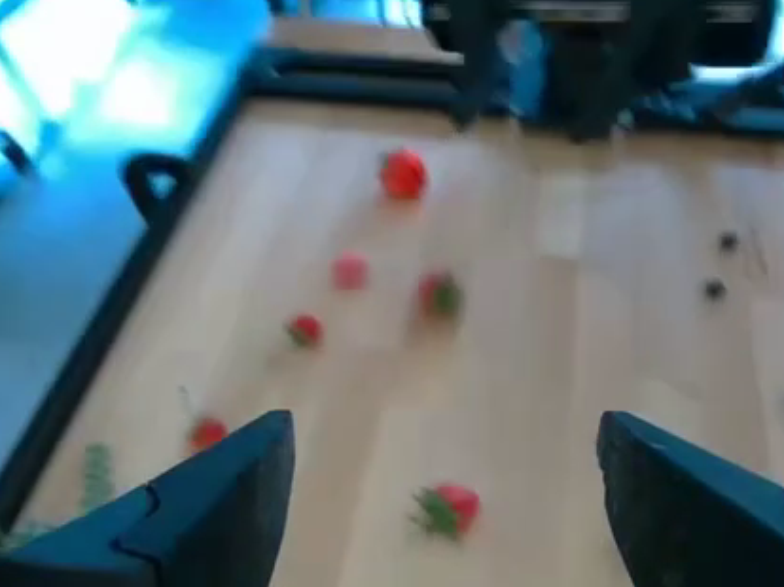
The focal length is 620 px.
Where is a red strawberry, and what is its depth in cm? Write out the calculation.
Position in the image: (449, 500)
Edges: (419, 503), (476, 516)
Size in the image = sqrt((476 - 419)^2 + (516 - 503)^2) = 58 px
Real size: about 3.8 cm
Distance = focal length * real size / size in the image = 620 * 3.8 / 58 = 40.6 cm
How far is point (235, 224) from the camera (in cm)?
60.3
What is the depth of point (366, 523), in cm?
42.5
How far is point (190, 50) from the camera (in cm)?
245.4
